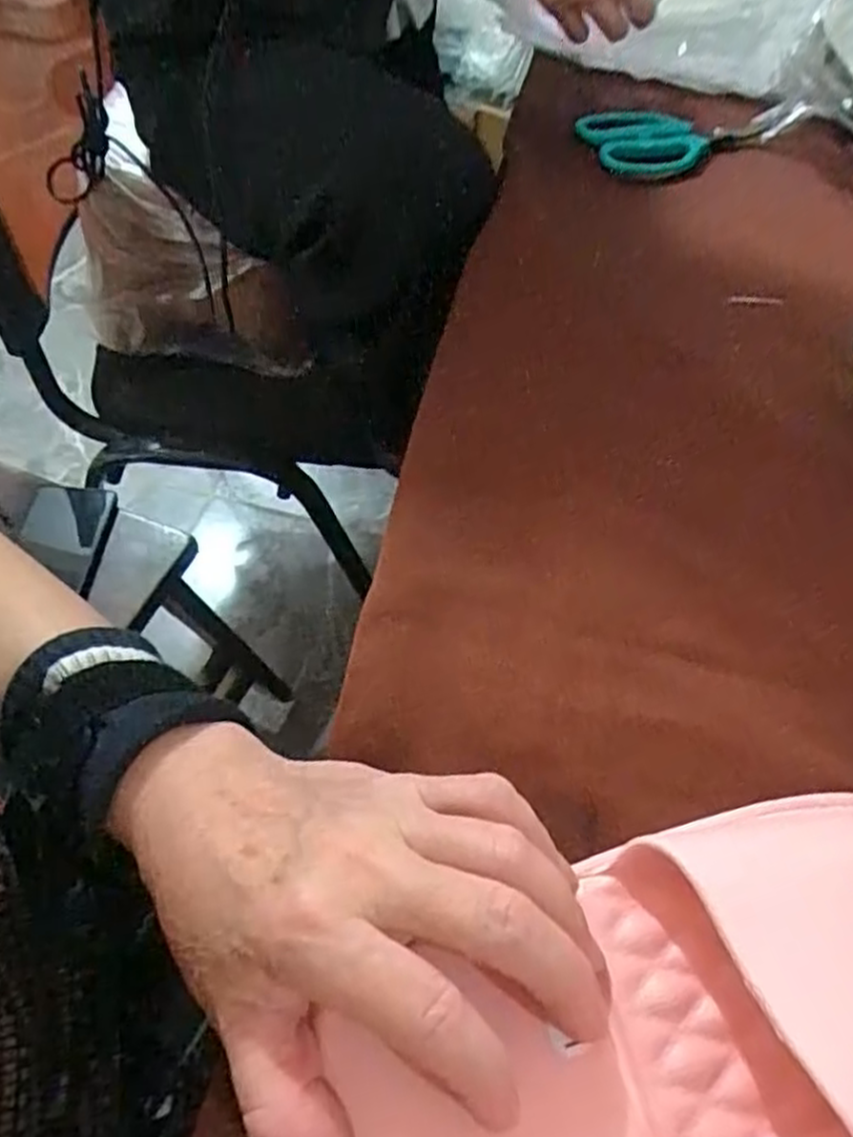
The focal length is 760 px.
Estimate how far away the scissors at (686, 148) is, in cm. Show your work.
Opposite edges: (574, 129), (811, 117)
Actual size parallel to the image plane ≈ 16.4 cm
Apparent size = √((811 - 574)² + (129 - 117)²) = 237 px
Distance from the camera = focal length × actual size / apparent size = 760 × 16.4 / 237 = 52.6 cm
